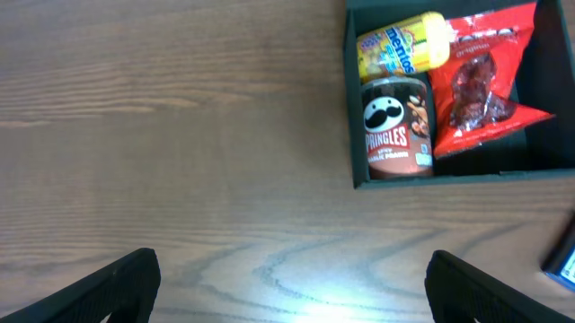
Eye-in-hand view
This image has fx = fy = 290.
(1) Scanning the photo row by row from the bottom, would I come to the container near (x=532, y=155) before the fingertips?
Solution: No.
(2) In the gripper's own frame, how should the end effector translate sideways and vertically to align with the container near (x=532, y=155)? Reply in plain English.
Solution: The alignment correction needed for the container near (x=532, y=155) in the end effector's frame is 0.270 meters right and 0.063 meters down.
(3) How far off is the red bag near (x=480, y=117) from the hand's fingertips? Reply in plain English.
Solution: The straight-line distance between the gripper tips and the red bag is 0.289 meters.
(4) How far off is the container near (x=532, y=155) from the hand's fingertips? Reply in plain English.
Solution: The straight-line distance between the gripper tips and the container near (x=532, y=155) is 0.354 meters.
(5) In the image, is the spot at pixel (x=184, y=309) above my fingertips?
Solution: No.
